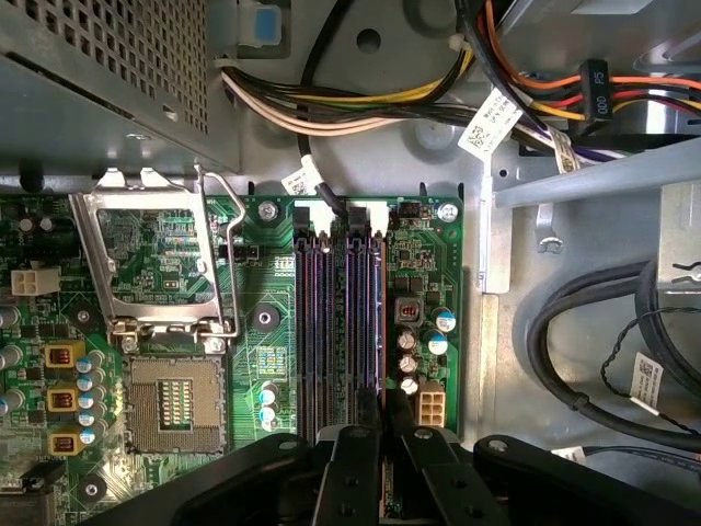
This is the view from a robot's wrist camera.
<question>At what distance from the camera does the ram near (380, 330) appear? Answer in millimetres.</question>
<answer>165</answer>
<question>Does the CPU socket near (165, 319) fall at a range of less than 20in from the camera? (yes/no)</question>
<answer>yes</answer>
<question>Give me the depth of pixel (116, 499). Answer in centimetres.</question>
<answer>18.4</answer>
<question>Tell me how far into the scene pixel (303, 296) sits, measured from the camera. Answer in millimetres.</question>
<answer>166</answer>
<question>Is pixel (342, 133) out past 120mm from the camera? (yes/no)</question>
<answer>yes</answer>
